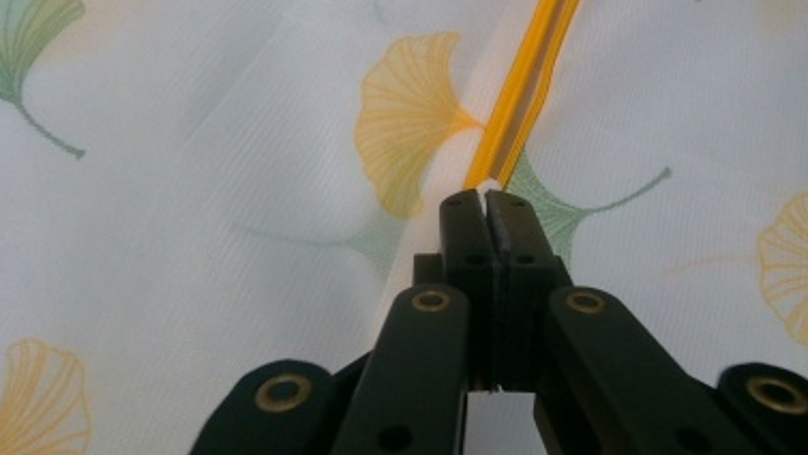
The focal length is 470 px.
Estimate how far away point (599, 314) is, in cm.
7.3
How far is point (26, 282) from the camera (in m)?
0.108
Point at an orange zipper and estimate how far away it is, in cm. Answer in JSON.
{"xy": [521, 82], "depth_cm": 14.2}
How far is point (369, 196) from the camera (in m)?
0.126
